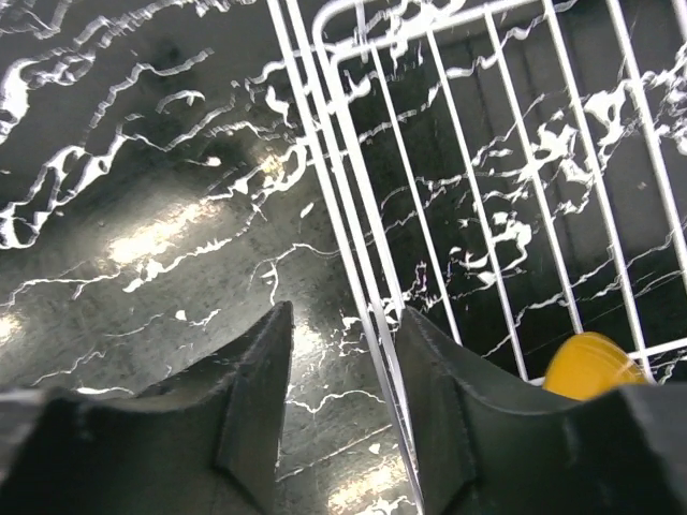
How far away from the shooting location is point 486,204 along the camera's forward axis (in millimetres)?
232

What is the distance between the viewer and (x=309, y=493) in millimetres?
246

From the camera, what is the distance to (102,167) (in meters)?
0.24

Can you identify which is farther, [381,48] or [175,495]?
[381,48]

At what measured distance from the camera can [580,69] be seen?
0.741ft

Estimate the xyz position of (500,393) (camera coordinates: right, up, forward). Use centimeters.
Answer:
(2.7, -2.3, 7.4)

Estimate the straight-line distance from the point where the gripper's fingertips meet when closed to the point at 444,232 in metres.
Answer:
0.11

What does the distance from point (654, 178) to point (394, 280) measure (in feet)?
0.50

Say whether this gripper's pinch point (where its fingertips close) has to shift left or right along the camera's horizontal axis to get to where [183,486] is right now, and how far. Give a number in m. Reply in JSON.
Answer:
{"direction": "left", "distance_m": 0.022}

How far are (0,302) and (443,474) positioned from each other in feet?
0.91

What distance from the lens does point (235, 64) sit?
0.765 ft

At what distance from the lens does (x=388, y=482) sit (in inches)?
9.60

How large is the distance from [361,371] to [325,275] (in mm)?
59

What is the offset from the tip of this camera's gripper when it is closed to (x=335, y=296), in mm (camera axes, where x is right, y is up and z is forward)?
(-5, 0, 89)

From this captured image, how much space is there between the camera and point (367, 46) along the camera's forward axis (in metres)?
0.23

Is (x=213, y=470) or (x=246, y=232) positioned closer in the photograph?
(x=213, y=470)

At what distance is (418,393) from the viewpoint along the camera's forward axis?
0.11 m

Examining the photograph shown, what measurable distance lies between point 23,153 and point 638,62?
34.8cm

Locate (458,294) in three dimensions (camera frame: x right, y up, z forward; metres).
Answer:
(0.062, -0.018, 0.236)

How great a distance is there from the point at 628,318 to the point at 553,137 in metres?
0.11

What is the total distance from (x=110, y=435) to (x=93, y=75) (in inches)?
10.19

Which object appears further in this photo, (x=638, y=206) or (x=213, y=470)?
(x=638, y=206)

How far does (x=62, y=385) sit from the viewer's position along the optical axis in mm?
248

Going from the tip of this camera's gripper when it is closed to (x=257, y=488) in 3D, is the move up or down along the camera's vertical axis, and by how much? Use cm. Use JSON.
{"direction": "down", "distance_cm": 3.3}

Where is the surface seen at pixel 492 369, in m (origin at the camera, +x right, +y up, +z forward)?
(0.031, -0.023, 0.090)
